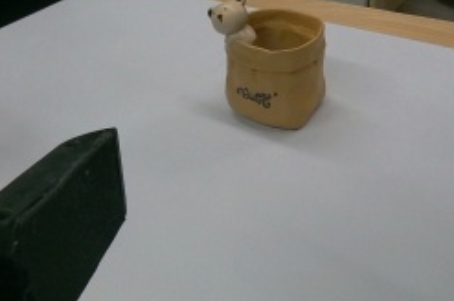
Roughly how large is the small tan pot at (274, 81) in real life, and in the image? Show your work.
Actual size ≈ 9.8 cm
Edge pixels: (275, 10), (275, 125)
Size in pixels = 125 - 10 = 115 px
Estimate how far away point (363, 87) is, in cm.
36.5
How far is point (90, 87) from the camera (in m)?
0.417
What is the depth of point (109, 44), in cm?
49.0
